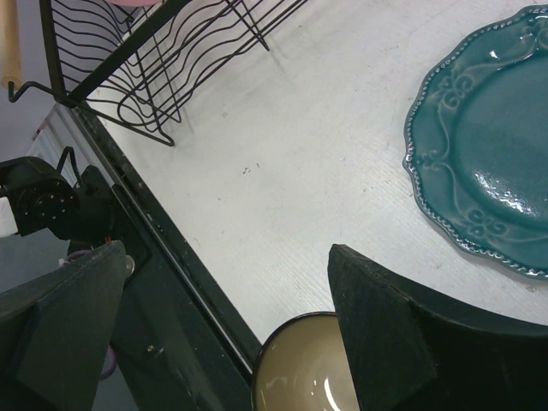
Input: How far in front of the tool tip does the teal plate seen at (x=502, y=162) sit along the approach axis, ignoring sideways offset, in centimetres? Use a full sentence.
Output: Along the tool axis, the teal plate seen at (x=502, y=162) sits beyond the tool tip by 12.0 centimetres.
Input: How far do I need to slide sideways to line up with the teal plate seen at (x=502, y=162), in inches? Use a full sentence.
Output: The arm's lateral step to align the jaws with the teal plate seen at (x=502, y=162) is 8.1 inches right.
